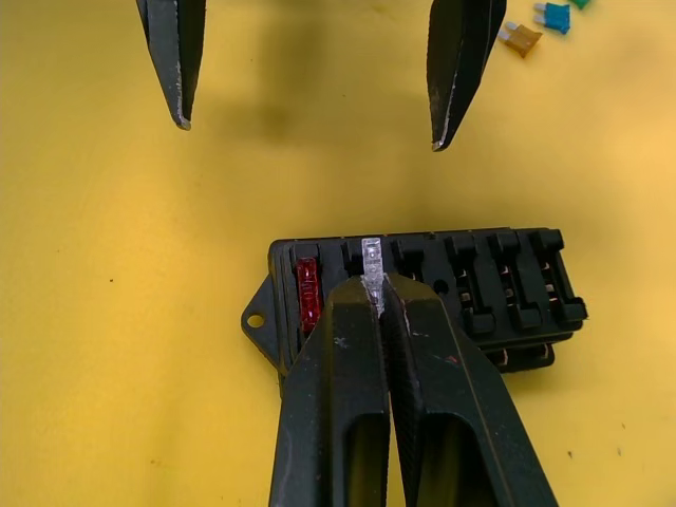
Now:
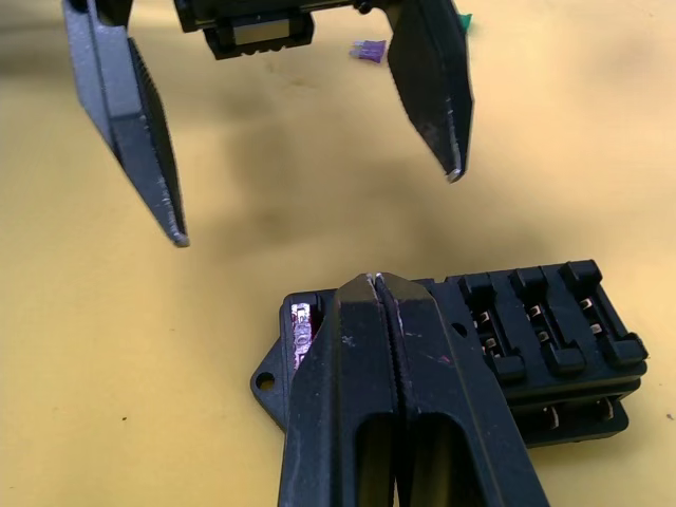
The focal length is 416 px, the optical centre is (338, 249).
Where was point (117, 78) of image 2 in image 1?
out of view
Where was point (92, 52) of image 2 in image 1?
out of view
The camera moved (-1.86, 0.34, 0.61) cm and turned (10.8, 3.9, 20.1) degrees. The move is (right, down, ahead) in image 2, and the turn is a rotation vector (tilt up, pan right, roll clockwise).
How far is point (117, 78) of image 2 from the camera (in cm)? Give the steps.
In image 1: out of view, so can't triangulate
Depth ≈ 9.9 cm
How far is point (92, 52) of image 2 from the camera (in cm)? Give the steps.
In image 1: out of view, so can't triangulate
Depth ≈ 10.0 cm
